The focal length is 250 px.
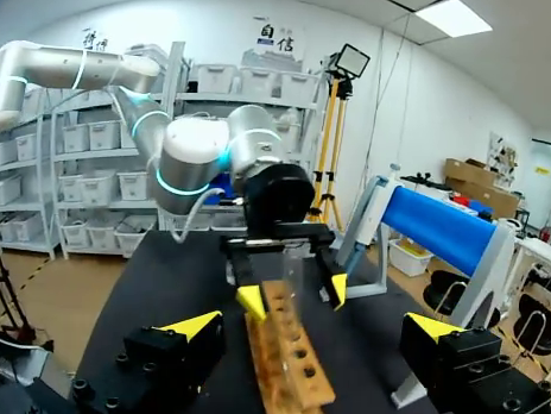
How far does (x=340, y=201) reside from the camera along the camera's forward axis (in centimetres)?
271.0

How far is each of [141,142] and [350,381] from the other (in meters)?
0.58

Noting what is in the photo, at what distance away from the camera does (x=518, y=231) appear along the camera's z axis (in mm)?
1137

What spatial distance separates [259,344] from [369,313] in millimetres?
247

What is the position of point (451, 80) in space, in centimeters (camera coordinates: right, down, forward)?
(234.4, -186.4, 253.1)

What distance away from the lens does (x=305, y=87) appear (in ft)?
5.91

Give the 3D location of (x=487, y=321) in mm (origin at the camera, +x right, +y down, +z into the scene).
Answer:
(284, 153, 222)

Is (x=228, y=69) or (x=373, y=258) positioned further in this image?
(x=373, y=258)

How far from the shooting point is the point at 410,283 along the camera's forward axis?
6.338 feet

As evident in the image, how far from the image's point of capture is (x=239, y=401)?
260 mm

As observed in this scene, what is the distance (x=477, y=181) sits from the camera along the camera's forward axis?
2.62 metres

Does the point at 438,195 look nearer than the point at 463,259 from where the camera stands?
No

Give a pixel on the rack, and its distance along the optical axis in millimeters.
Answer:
[292,367], 240 millimeters

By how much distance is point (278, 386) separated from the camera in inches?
10.88

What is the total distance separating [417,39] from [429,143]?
4.603ft

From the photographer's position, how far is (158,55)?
1613mm

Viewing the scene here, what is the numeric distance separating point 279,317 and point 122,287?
38.5 cm

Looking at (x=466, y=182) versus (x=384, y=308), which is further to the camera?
(x=466, y=182)
